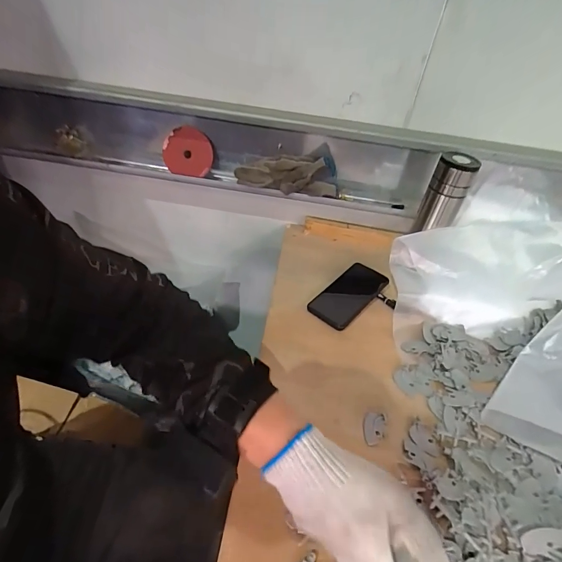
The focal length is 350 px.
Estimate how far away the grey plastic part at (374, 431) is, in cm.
46.2
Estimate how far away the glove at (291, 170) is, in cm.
72.1
